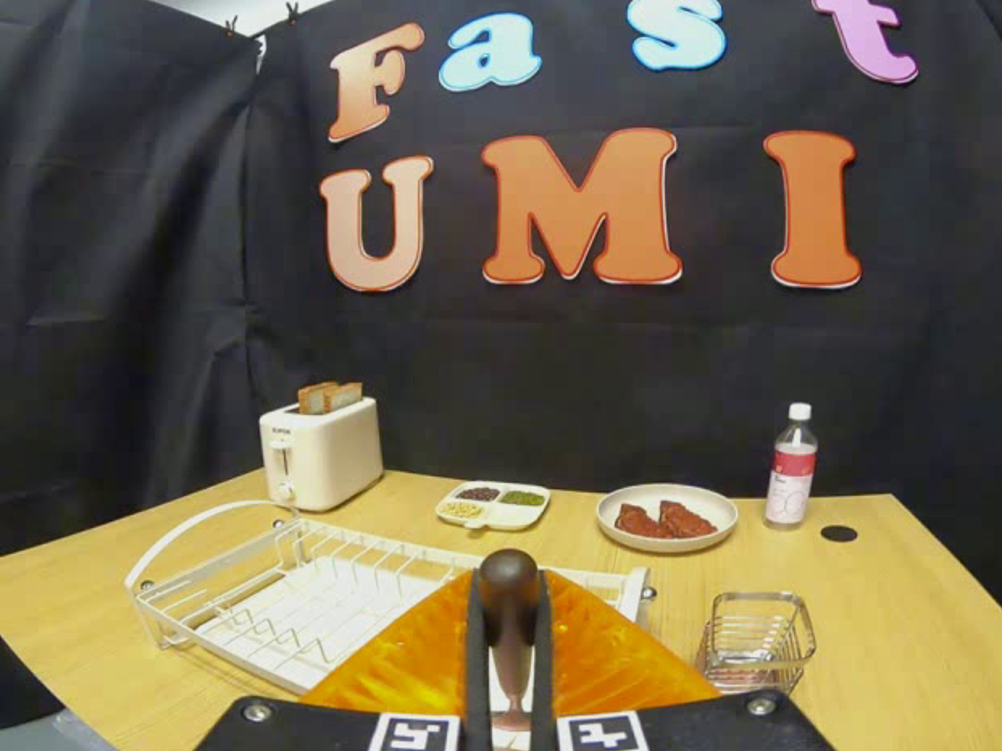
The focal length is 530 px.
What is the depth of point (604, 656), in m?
0.093
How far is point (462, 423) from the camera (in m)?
0.967
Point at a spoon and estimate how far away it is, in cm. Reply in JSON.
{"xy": [507, 587], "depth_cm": 11.8}
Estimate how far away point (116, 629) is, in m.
0.336
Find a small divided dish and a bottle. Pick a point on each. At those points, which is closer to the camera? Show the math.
Small divided dish: pixel (492, 503), depth ≈ 72.5 cm
Bottle: pixel (793, 465), depth ≈ 59.3 cm
Compare the depths: 59.3 < 72.5
Closer to the camera: bottle
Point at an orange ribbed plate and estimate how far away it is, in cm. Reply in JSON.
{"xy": [613, 667], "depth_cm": 8.8}
